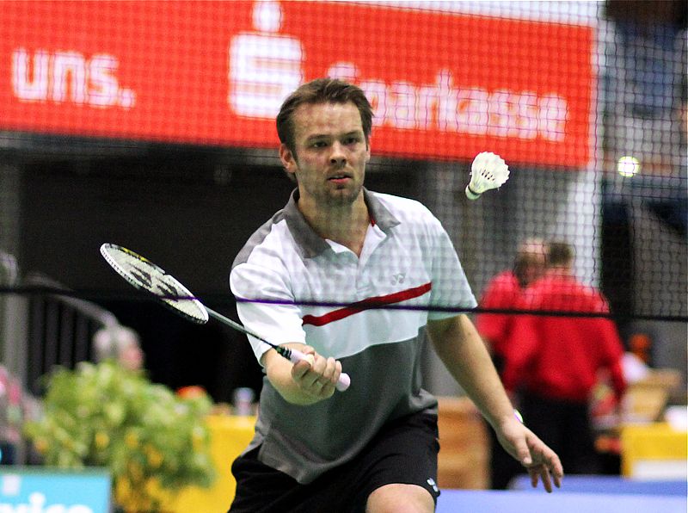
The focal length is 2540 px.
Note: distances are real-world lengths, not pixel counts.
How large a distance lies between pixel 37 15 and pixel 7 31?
1.55 ft

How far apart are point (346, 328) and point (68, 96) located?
3.75 meters

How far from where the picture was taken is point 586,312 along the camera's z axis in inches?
293

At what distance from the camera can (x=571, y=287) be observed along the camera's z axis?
11187 mm

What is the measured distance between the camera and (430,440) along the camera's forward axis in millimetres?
7254

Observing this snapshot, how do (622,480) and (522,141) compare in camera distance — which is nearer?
(522,141)

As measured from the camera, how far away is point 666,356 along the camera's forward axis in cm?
2205

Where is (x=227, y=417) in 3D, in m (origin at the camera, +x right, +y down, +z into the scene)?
(-0.68, 0.94, 14.83)

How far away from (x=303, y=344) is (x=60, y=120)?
404cm

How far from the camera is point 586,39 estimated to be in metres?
10.3

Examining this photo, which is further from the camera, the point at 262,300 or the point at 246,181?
the point at 246,181

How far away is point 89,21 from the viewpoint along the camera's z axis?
34.9 feet

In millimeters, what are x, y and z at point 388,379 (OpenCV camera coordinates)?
(124, 344, 7121)

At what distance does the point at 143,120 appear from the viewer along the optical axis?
10.6 meters

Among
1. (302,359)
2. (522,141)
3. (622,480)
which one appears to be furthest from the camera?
(622,480)

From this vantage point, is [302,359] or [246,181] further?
[246,181]

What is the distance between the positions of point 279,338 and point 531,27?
3.50 m

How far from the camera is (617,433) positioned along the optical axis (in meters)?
16.8

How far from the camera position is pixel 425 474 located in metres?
6.86

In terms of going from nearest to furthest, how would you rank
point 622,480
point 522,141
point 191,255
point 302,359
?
point 302,359 → point 191,255 → point 522,141 → point 622,480

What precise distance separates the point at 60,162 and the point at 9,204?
4.33m

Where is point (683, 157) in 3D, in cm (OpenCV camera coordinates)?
(135, -39, 1012)

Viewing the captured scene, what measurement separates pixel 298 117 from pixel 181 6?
3.67 meters
